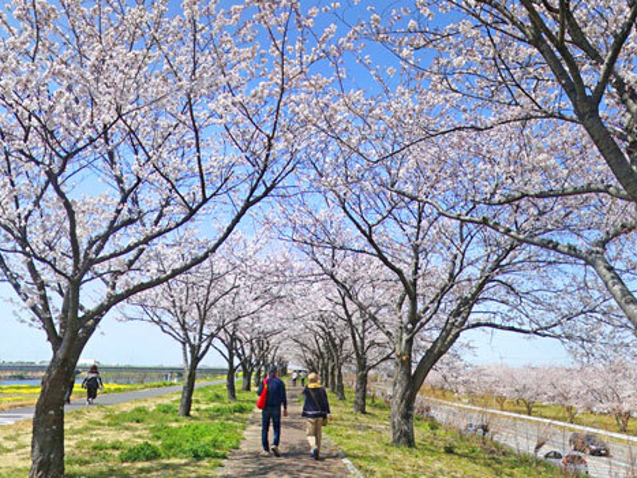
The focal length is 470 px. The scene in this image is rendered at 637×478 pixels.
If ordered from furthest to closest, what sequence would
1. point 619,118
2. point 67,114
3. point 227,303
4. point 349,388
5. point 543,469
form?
point 349,388, point 227,303, point 543,469, point 67,114, point 619,118

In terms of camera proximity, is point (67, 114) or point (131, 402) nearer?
point (67, 114)

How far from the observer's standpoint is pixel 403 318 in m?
11.7

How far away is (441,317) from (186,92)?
45.6 ft

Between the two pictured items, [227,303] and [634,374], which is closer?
[227,303]

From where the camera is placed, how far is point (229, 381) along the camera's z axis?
83.0 ft

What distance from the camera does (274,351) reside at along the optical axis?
168ft

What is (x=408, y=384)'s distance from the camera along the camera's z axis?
10989 mm

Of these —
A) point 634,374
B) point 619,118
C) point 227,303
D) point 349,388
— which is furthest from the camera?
point 349,388

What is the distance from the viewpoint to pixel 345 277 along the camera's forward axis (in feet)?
53.5

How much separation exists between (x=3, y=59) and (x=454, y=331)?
983 centimetres

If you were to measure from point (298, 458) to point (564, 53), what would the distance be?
27.0 feet

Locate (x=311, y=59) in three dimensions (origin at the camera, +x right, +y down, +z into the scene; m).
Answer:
(-0.11, -3.22, 8.51)

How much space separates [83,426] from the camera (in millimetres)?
12808

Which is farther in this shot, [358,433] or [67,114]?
[358,433]

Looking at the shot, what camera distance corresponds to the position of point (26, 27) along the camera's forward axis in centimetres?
748

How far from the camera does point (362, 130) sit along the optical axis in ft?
33.0

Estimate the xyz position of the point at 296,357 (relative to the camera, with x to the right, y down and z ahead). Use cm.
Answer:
(-313, 1742, 7019)

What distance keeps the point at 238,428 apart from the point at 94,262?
7.84 m

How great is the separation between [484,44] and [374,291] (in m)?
14.1

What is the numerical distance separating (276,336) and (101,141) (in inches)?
1358

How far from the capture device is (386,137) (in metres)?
10.6

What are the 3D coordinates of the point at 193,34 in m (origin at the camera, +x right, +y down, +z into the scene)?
(-2.09, -3.41, 8.09)
